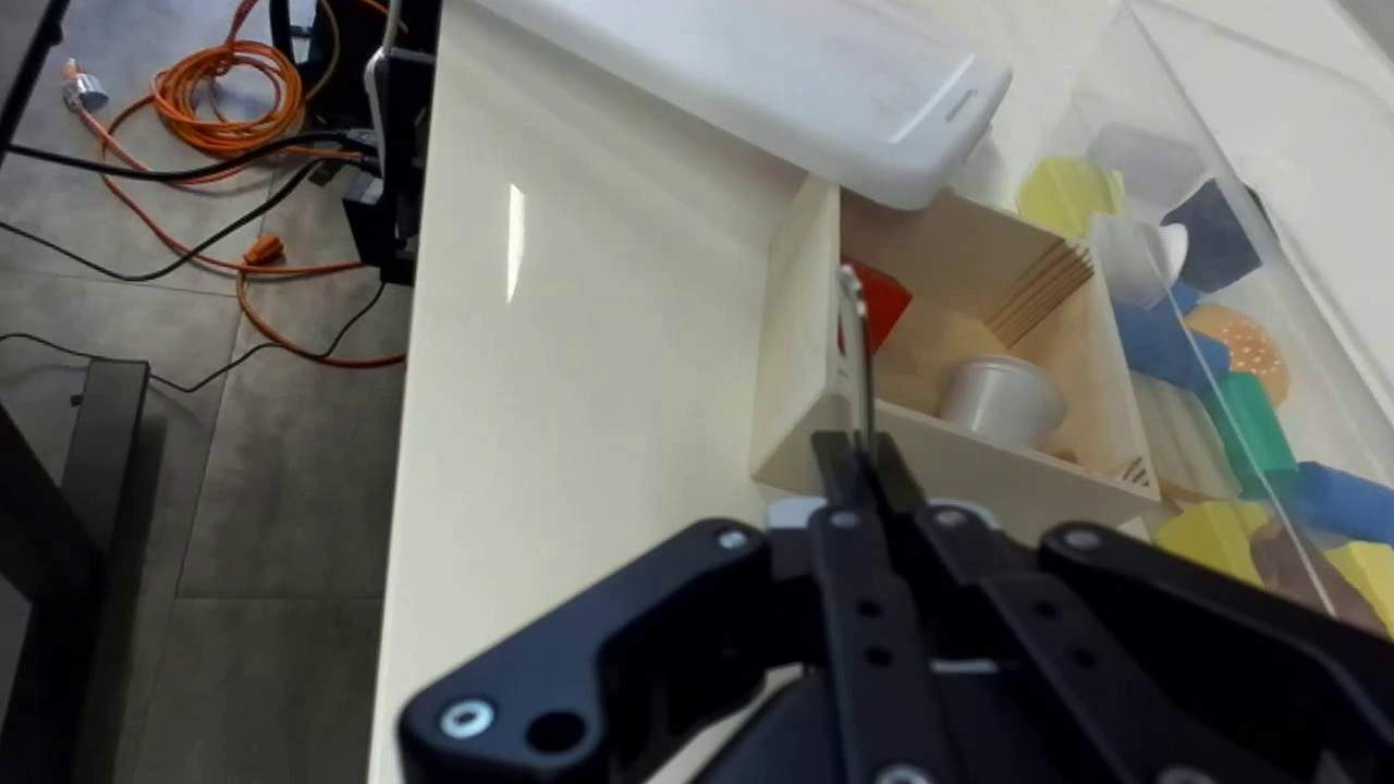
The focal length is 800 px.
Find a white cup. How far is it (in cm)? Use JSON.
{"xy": [1004, 401], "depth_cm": 30.2}
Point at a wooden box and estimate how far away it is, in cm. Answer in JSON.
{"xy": [965, 254], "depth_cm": 36.1}
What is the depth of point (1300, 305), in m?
0.29
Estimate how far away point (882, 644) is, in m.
0.09
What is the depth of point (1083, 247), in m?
0.35
